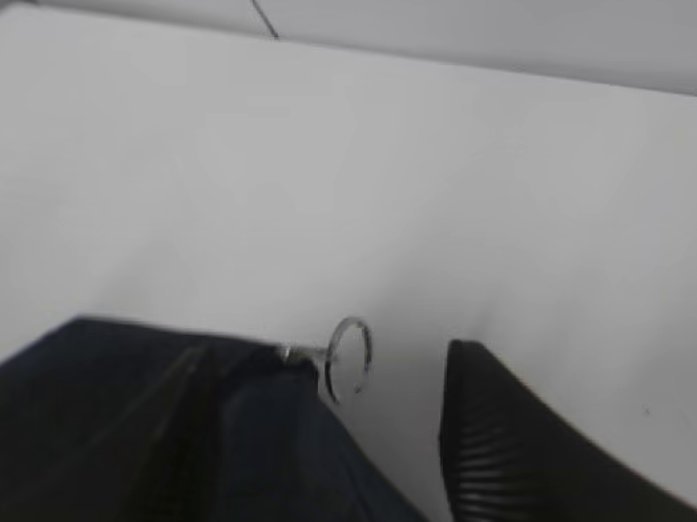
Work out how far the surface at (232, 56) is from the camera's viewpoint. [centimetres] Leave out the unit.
50.9

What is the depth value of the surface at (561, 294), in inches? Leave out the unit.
12.2

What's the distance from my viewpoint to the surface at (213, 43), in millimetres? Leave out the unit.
529

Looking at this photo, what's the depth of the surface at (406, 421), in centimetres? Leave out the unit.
30.8

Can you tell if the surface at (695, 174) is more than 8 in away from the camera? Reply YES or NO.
YES

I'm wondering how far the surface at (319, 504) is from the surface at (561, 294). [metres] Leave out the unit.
0.150

